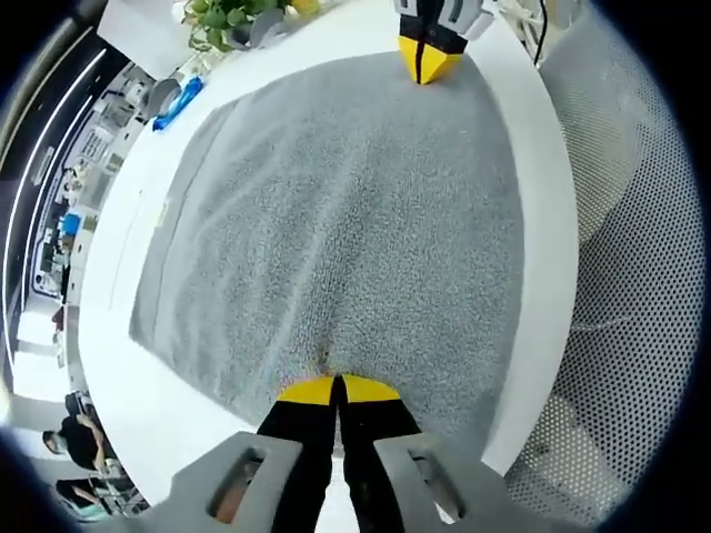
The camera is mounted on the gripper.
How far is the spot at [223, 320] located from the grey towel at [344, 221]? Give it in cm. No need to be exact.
11cm
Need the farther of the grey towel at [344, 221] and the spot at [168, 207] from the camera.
The spot at [168, 207]
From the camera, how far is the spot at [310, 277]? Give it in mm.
135mm
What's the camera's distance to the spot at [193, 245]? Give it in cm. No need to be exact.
19cm
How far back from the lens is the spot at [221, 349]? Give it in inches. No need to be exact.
6in
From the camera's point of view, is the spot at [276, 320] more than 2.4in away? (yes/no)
Yes
